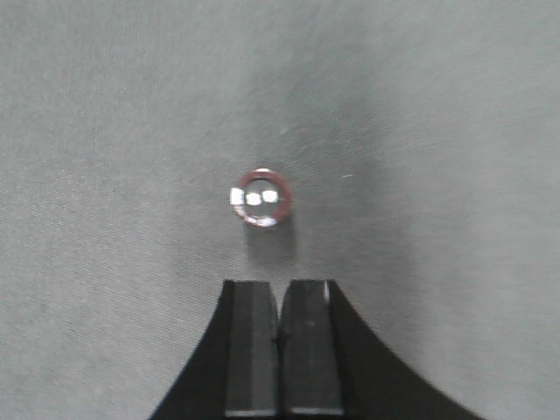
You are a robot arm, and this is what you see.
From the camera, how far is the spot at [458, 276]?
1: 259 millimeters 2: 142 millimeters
1
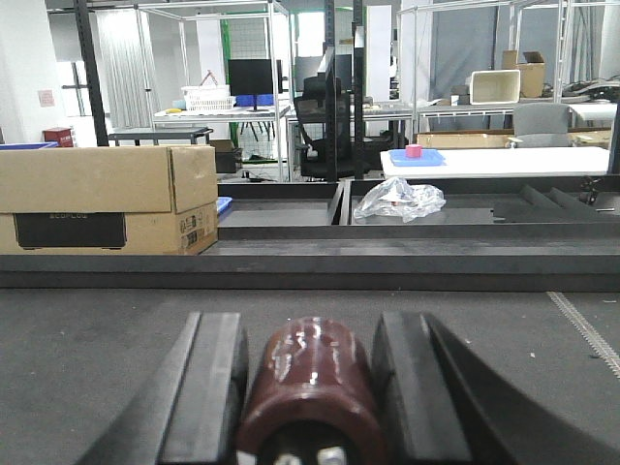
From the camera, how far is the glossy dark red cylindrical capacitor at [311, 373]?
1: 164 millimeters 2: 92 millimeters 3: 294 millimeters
2
